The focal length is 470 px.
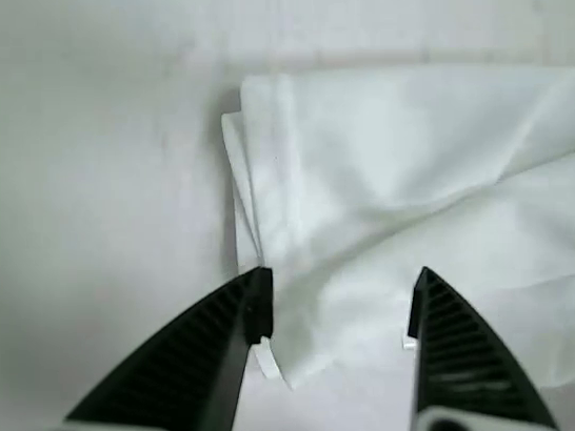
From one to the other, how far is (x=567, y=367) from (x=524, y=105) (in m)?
0.125

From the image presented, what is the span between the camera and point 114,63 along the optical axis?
197 mm

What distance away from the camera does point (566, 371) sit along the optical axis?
0.223 metres

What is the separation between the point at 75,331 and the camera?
23.2cm

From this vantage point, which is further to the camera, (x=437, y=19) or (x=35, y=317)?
(x=35, y=317)

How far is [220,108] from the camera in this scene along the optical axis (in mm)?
200

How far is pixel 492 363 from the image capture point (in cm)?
9.0

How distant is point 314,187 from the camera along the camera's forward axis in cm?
20.7

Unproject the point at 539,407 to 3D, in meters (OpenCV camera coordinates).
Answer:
(0.042, 0.032, 0.079)

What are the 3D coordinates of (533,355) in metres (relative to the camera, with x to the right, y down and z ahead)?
(0.115, 0.066, 0.222)

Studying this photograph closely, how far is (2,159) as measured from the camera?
0.693 ft

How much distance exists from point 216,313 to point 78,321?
144 mm

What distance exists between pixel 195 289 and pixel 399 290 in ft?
0.310

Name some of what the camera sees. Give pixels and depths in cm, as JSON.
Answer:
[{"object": "white shirt", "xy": [401, 172], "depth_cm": 20.3}]

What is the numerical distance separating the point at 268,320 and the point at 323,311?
3.83 inches

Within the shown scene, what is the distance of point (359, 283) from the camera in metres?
0.217
